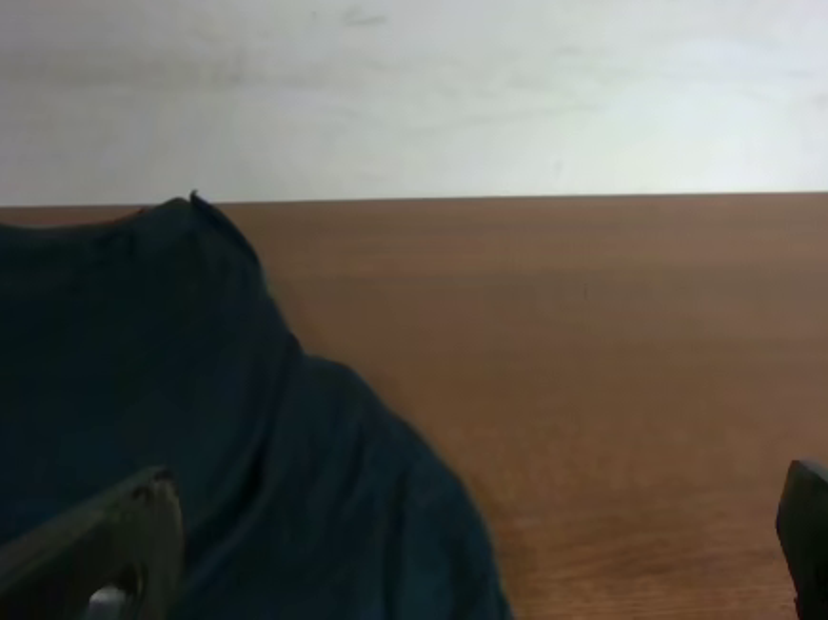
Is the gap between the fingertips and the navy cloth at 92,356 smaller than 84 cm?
yes
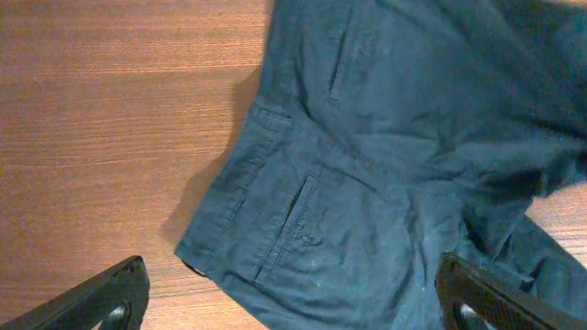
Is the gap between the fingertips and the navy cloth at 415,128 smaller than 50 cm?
yes
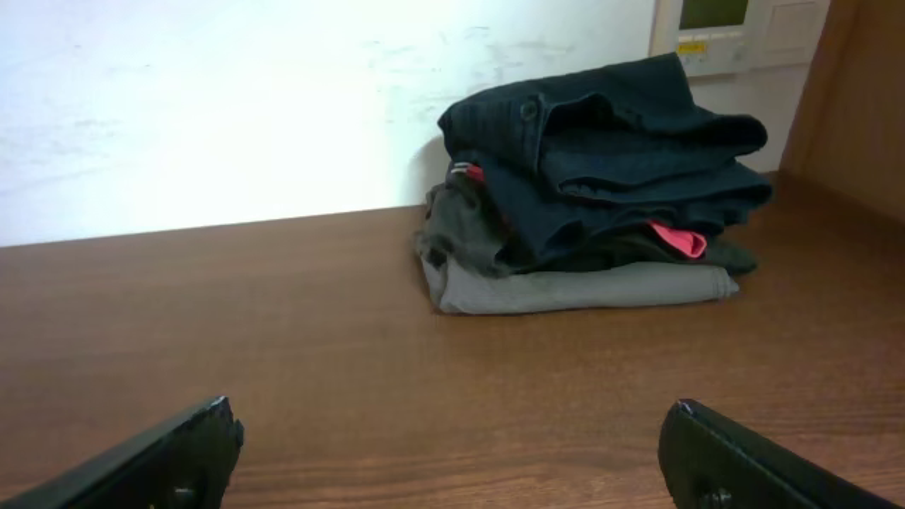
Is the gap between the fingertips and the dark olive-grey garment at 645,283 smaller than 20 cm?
no
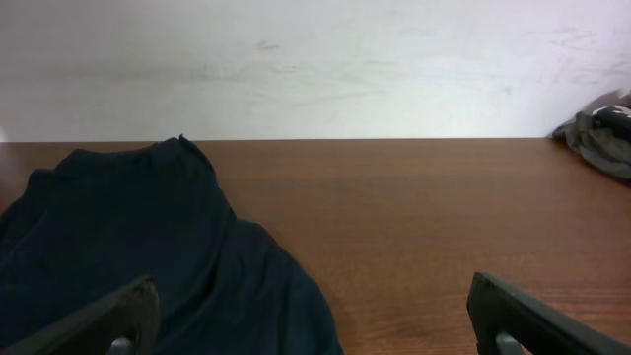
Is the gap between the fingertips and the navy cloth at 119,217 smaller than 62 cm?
yes
